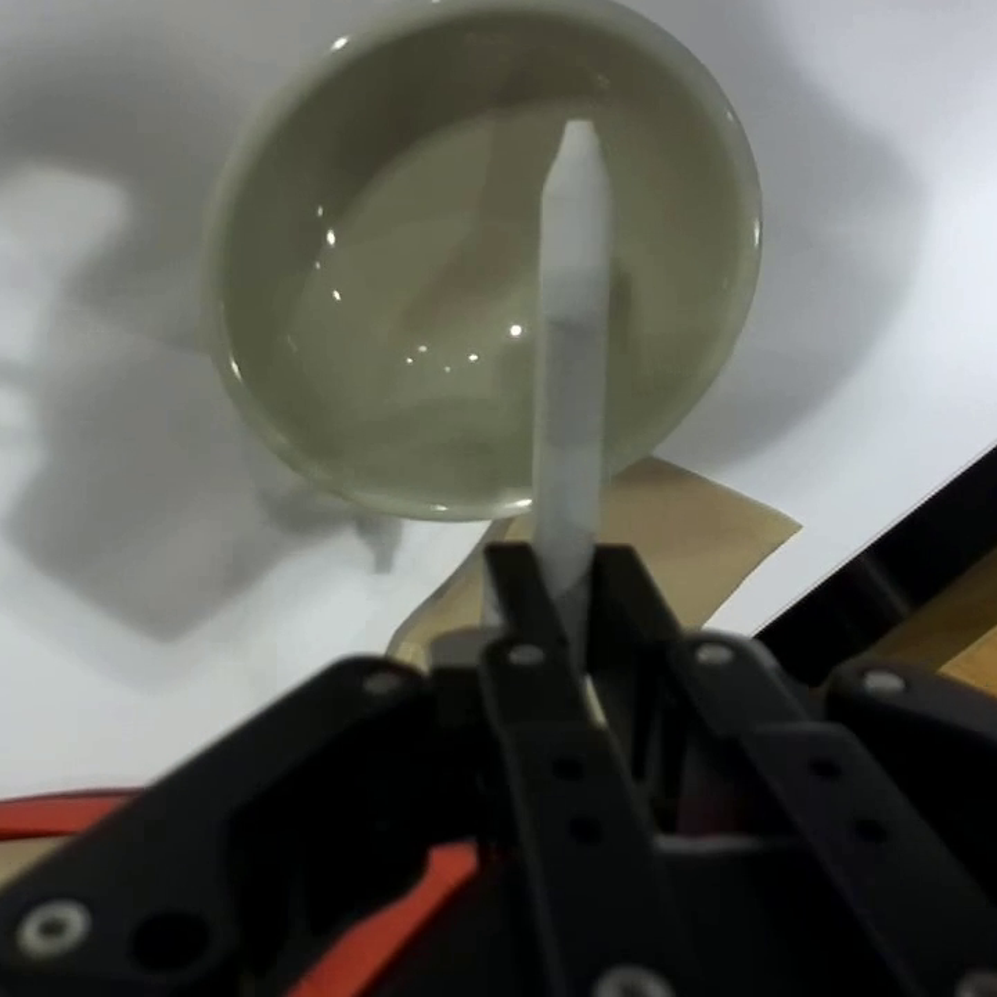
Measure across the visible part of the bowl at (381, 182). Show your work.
Actual size: about 12.8 cm
Edges: (205, 259), (758, 259)
Size in the image = 758 - 205 = 553 px
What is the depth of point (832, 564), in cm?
38.5
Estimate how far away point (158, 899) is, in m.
0.09
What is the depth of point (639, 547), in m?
0.37
